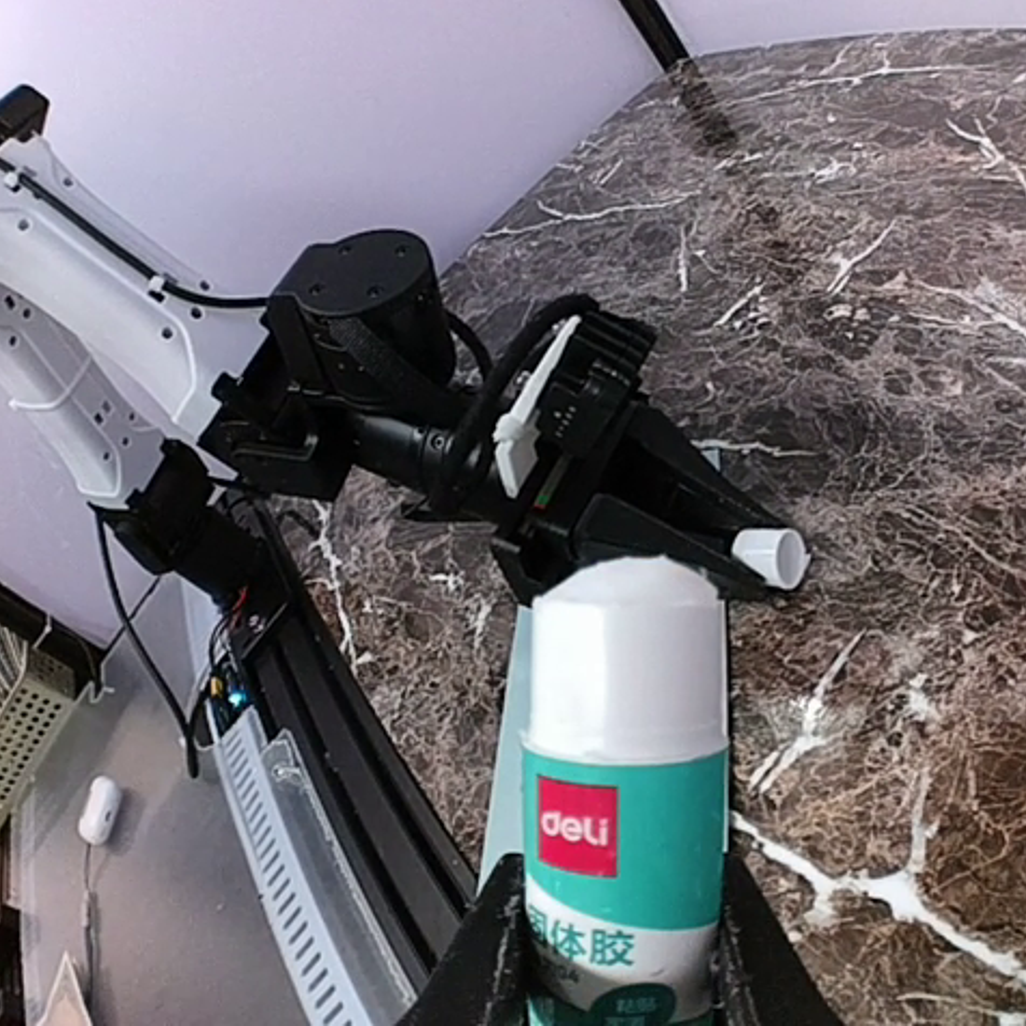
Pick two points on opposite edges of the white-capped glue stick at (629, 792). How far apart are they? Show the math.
Actual span ≈ 2.2 cm
Edges: (524, 792), (727, 792)
Span in pixels = 727 - 524 = 203 px
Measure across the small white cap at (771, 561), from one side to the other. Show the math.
Actual span ≈ 2.2 cm
Edges: (771, 529), (771, 585)
Span in pixels = 585 - 529 = 56 px
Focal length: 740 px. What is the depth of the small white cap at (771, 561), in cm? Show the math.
Distance from the camera = focal length * actual span / span in pixels = 740 * 2.2 / 56 = 29.1 cm
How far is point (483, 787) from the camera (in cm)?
31.9
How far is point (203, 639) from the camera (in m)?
0.55
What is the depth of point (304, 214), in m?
0.67
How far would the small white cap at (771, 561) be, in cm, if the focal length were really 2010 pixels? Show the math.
Distance from the camera = focal length * actual span / span in pixels = 2010 * 2.2 / 56 = 79.0 cm
